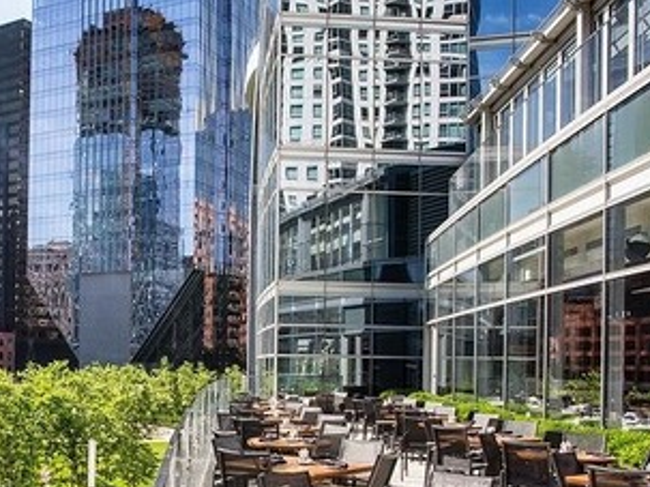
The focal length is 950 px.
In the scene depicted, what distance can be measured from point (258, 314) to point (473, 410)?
75.4 ft

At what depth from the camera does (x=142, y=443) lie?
33.8 meters

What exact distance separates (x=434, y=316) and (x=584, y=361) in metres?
14.5

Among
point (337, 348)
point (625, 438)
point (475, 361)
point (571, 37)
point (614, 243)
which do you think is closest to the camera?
point (625, 438)

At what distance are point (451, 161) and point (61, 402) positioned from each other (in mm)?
16356

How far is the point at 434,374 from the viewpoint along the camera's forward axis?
1319 inches

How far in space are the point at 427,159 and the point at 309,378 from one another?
9.09m

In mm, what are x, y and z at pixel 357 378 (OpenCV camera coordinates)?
(1073, 4941, 35120)

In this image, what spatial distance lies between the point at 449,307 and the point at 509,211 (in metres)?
7.18

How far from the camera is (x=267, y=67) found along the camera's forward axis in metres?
44.0

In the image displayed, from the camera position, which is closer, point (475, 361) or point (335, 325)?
point (475, 361)

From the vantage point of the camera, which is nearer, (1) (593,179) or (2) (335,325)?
(1) (593,179)

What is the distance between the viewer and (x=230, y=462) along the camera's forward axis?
952 centimetres

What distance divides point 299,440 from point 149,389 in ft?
93.4

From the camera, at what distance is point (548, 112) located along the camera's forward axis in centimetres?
2283

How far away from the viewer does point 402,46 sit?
36.1 metres

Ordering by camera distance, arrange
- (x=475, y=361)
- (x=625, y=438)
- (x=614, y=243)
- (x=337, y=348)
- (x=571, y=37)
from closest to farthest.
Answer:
(x=625, y=438) < (x=614, y=243) < (x=571, y=37) < (x=475, y=361) < (x=337, y=348)

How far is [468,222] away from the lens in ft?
93.9

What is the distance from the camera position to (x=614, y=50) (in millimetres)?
18928

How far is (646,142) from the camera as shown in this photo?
16704 mm

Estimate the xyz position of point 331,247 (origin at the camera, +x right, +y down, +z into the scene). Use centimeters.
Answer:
(14, 18, 3567)

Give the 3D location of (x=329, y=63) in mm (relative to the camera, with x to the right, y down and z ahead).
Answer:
(33, -6663, 36054)

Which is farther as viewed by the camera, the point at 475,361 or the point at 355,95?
the point at 355,95
